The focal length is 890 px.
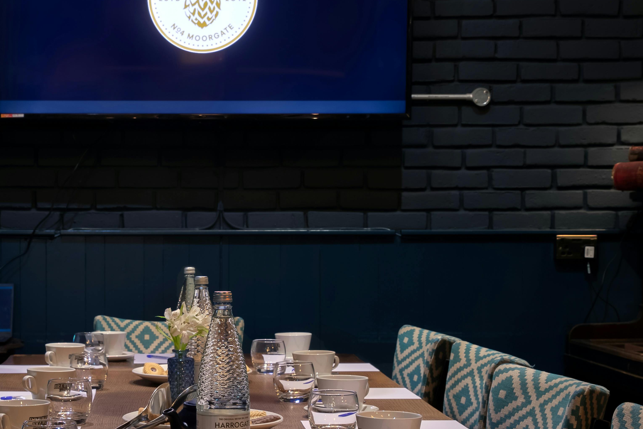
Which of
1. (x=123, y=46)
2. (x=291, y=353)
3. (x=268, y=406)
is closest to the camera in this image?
(x=268, y=406)

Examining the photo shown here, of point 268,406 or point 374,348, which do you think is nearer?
point 268,406

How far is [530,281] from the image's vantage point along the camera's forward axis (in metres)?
3.85

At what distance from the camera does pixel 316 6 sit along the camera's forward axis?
3658mm

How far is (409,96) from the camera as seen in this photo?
367 centimetres

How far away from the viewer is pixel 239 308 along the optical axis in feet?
12.0

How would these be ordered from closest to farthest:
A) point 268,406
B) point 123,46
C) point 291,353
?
point 268,406
point 291,353
point 123,46

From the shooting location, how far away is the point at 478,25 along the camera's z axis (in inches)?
153

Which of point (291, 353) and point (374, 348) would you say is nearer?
point (291, 353)

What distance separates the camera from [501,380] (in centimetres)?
206

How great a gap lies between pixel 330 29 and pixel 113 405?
2146 millimetres

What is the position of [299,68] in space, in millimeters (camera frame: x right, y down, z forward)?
(-93, -585, 3650)

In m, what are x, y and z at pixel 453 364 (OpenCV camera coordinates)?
(0.36, 0.41, 2.52)

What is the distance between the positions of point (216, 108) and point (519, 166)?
1294mm

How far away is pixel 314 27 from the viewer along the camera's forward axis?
3663mm

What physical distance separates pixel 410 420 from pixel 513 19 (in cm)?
276

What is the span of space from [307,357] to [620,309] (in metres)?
2.05

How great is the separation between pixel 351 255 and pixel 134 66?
3.85 feet

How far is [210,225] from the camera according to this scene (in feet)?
12.0

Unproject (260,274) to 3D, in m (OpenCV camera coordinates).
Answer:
(-0.25, 0.25, 3.67)

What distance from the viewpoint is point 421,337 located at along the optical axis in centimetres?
281

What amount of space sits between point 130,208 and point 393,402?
1.90 meters

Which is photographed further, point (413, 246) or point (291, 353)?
point (413, 246)
